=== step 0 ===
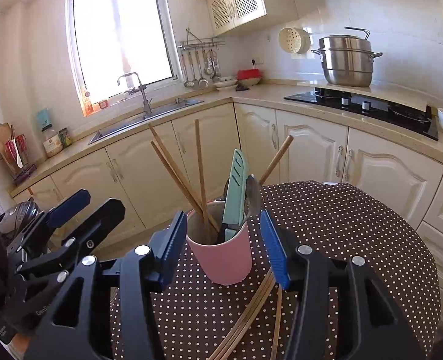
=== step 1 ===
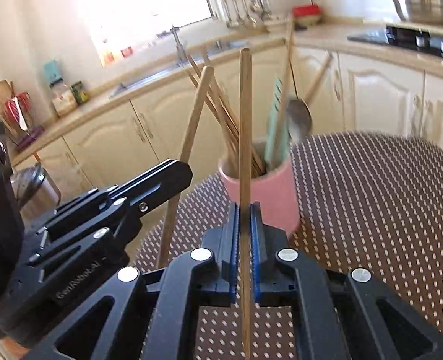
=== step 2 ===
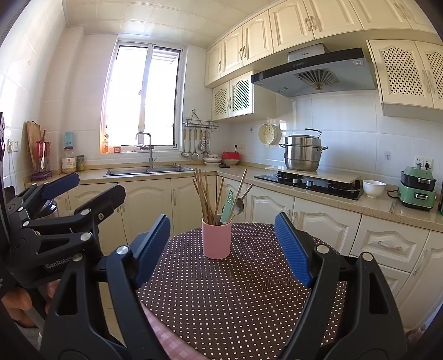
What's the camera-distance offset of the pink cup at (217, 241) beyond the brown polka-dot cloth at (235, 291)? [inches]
The gap is 4.7 inches.
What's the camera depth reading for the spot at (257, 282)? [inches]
Roughly 13.1 inches.
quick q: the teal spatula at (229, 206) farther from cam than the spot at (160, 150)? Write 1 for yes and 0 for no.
0
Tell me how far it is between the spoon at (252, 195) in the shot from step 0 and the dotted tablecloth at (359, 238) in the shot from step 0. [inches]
Roughly 9.6 inches in a straight line.
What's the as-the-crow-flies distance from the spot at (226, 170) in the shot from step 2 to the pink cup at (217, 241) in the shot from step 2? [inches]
It's about 46.2 inches.
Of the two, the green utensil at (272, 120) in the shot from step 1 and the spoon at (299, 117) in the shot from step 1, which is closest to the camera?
The spoon is in front.
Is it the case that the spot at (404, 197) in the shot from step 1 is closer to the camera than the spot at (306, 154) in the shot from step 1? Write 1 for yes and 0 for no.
1
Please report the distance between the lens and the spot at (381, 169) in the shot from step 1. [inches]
About 12.4 inches.
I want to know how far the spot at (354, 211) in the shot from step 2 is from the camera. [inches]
23.4 inches from the camera.
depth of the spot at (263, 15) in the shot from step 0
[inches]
Somewhere near 33.2 inches.
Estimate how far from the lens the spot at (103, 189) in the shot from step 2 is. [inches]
Estimated at 39.9 inches.
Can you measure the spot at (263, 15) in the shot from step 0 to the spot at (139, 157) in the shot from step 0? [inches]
Somewhere around 47.6 inches.
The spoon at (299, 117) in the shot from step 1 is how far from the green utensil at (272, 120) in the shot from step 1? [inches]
The distance is about 1.8 inches.
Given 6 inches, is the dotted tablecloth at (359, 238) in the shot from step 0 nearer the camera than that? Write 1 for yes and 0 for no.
0
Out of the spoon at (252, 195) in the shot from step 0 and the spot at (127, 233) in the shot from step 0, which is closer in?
The closer one is the spoon at (252, 195) in the shot from step 0.
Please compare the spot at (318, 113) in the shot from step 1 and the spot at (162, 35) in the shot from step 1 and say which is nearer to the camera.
The spot at (318, 113) in the shot from step 1.
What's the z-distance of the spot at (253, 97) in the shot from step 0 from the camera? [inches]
Estimated at 40.6 inches.
